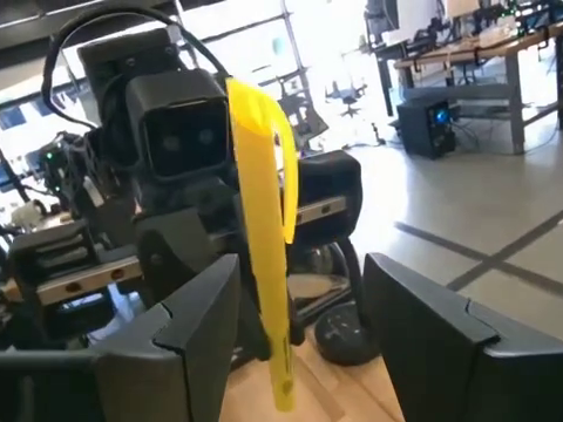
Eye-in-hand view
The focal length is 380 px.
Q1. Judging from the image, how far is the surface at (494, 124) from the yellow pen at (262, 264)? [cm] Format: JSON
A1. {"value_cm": 381.4}

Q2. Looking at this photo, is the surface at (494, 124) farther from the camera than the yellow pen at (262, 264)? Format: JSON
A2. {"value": true}

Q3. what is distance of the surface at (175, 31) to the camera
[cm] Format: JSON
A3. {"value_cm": 23.3}

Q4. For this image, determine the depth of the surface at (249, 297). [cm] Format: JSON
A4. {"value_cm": 14.6}

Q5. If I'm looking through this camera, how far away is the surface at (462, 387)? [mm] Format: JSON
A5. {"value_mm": 64}

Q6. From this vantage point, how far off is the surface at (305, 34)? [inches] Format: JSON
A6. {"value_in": 181.7}

